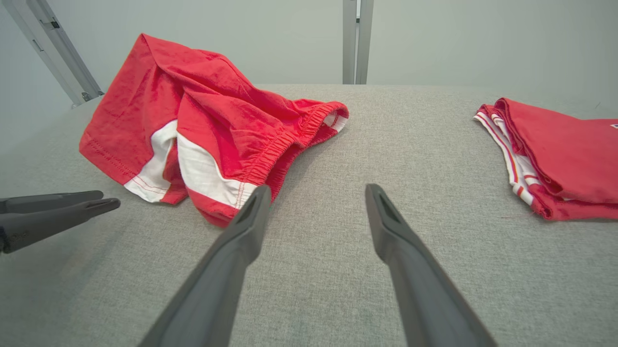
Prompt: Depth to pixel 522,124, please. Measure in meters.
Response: Its depth is about 0.256 m.

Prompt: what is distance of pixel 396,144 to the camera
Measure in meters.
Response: Pixel 396,144 sits about 0.286 m away.

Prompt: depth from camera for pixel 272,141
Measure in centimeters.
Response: Estimated at 22.1 cm.

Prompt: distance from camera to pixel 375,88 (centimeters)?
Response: About 42.8 cm.

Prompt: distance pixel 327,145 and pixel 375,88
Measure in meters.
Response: ~0.203 m

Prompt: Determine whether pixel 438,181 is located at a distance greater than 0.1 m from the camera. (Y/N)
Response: Y.

